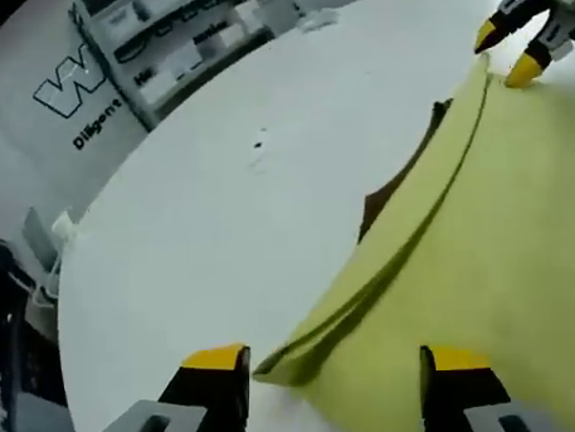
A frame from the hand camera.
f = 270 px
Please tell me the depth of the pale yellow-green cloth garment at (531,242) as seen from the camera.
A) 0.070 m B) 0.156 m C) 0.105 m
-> C
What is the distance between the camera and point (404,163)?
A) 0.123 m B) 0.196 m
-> B
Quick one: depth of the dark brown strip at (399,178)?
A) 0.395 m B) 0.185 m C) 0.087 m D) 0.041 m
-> B
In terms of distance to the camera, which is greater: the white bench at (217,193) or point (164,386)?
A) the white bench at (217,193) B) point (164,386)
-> A
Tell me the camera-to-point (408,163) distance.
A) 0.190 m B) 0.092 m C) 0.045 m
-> A
